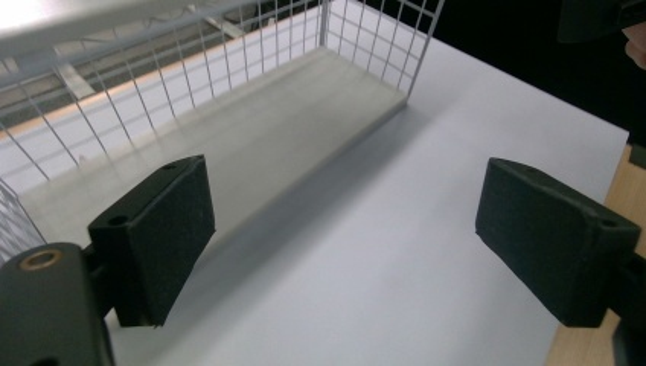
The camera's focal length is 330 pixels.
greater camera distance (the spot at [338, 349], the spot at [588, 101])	the spot at [588, 101]
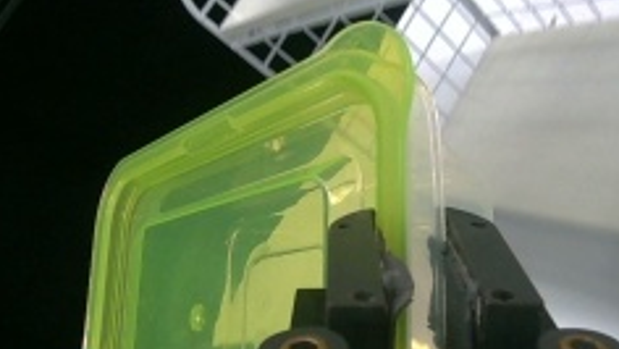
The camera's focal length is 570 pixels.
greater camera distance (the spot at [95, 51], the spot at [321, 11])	the spot at [95, 51]
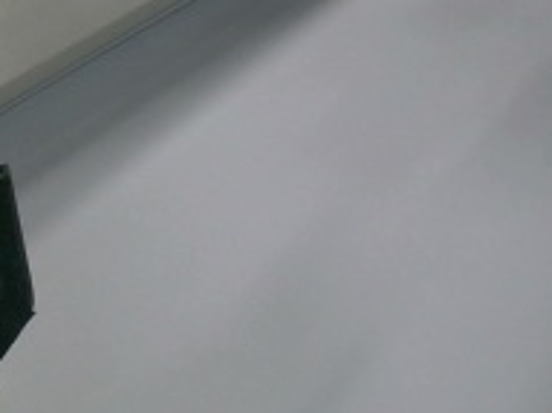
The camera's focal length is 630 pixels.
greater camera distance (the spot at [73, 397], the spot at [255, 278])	the spot at [255, 278]
